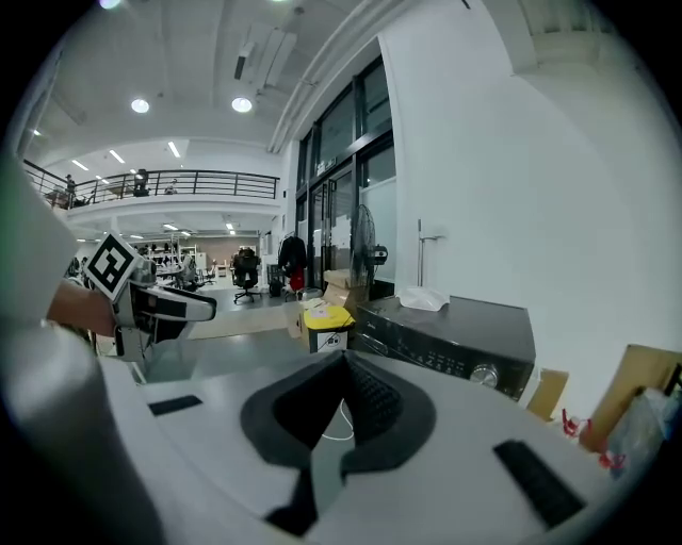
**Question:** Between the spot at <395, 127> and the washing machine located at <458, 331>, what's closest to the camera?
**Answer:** It's the washing machine located at <458, 331>.

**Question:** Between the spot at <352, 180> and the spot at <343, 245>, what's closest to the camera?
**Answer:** It's the spot at <352, 180>.

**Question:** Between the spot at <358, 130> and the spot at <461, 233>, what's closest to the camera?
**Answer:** It's the spot at <461, 233>.

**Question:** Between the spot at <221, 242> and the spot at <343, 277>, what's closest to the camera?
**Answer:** It's the spot at <343, 277>.

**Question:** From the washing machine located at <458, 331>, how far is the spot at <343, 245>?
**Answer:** Roughly 2.33 m in a straight line.

